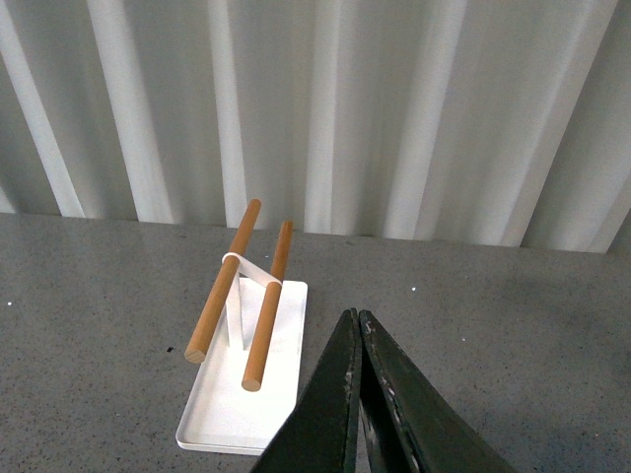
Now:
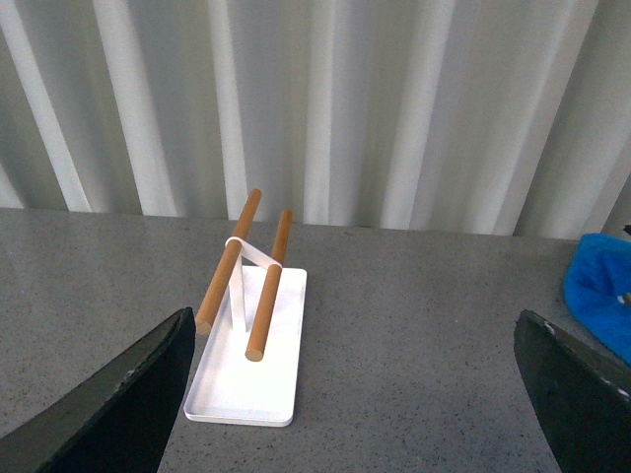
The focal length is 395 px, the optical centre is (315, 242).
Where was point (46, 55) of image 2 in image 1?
[38, 56]
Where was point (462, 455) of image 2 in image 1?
out of view
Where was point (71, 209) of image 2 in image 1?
[64, 214]
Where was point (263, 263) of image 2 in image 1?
[262, 280]
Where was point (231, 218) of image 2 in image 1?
[229, 226]
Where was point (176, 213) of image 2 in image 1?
[173, 220]
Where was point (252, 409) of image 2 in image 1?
[249, 436]
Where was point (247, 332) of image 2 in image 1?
[245, 351]
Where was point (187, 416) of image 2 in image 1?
[179, 444]
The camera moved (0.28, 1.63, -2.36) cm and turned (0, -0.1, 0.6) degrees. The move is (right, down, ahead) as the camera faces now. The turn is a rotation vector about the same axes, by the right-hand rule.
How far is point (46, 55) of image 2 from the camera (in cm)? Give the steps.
Match in image 1: (38, 56)
Lens distortion: small
With the camera's turn undone = (38, 56) rotated by (0, 0.1, -0.6) degrees = (37, 59)
Shift in x = 37 − 46 = -9 px, too small to triangulate
Depth ≈ 57.4 cm
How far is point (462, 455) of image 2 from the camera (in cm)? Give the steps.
Match in image 1: out of view, so can't triangulate
Depth ≈ 36.1 cm
